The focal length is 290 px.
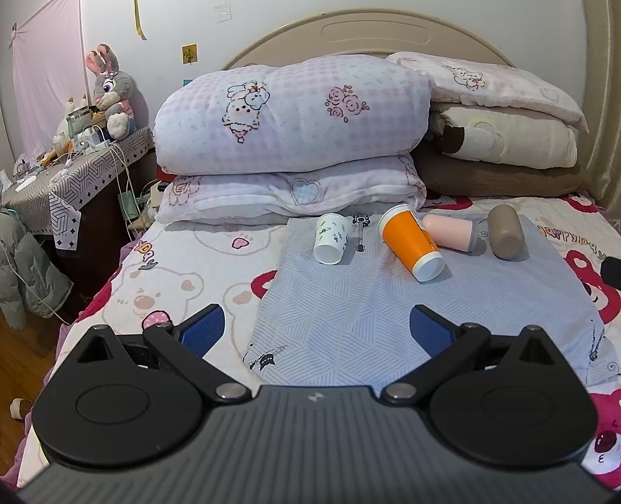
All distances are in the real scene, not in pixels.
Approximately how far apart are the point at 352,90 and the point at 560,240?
0.63 meters

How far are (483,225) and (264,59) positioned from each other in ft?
3.04

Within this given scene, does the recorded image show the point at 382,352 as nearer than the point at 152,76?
Yes

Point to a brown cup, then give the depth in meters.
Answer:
(505, 232), 0.466 meters

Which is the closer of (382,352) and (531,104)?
(382,352)

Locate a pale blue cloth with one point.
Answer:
[349,310]

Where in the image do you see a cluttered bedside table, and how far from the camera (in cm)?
[78, 163], 84.7 cm

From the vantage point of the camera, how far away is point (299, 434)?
47 millimetres

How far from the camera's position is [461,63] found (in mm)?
684

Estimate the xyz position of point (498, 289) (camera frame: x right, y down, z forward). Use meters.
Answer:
(0.325, 0.089, 0.432)

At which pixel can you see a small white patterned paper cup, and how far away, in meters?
(332,239), 0.517 meters

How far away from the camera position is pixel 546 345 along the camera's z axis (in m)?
0.07

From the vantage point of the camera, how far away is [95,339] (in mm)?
73

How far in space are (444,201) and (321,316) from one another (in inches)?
19.48

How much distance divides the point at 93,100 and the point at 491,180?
1.59 m

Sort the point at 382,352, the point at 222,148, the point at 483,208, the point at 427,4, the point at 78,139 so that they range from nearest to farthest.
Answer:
the point at 382,352
the point at 222,148
the point at 483,208
the point at 427,4
the point at 78,139

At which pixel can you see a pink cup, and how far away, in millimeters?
(450,233), 506 millimeters

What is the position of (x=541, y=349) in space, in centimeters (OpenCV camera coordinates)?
(7.8, 3.8, 7.1)

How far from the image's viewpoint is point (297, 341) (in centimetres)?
40.5

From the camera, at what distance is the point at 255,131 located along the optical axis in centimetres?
54.5

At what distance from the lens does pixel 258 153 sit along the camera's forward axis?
0.57m

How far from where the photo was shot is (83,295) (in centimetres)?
109.2
